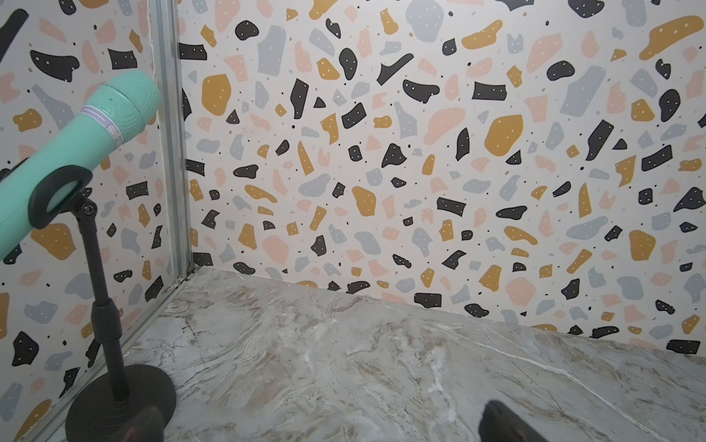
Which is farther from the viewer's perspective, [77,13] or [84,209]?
[77,13]

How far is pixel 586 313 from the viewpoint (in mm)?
681

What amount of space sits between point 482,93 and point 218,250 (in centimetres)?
56.9

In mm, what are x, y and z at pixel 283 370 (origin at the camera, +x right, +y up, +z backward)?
(-104, -207, -455)

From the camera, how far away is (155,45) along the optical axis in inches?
19.77

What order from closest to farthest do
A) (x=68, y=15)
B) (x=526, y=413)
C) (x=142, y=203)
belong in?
1. (x=68, y=15)
2. (x=526, y=413)
3. (x=142, y=203)

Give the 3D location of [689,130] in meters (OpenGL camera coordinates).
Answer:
(0.509, 0.128, -0.553)

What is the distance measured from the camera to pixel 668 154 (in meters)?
0.569

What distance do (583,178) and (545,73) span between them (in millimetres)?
182

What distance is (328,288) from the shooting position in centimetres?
69.0

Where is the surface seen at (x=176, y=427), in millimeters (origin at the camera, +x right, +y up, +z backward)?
(-211, -230, -351)

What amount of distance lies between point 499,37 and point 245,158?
452 mm

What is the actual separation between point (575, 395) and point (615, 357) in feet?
0.554

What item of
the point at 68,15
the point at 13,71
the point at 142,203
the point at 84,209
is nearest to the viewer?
the point at 84,209

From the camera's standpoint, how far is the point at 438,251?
25.75 inches

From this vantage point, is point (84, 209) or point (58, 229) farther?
point (58, 229)

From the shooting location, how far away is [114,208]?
0.468 metres

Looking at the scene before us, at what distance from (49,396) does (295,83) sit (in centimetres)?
55.9

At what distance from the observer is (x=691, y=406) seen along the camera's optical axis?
0.543m

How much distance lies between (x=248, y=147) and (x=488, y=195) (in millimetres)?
447

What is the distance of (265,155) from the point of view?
592mm

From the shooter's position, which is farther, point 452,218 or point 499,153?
point 452,218

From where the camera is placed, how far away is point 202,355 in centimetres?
45.0
